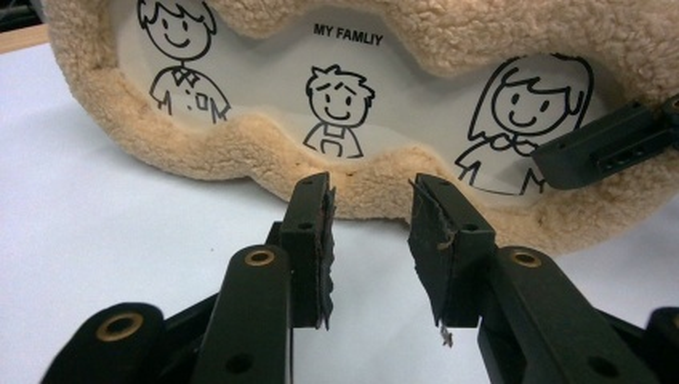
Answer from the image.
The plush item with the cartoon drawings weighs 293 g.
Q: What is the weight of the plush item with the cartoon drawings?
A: 293 g
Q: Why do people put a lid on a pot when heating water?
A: A lid keeps heat in, so the water boils sooner.
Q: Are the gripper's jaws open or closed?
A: The jaws are open, with a gap between them.
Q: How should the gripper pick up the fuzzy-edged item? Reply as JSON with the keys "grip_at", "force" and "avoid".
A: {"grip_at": "the padded fuzzy border", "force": "gentle", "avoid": "scraping the printed drawings"}
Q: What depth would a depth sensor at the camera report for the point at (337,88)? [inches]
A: 6.7 inches
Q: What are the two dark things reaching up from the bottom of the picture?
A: The gripper's jaws
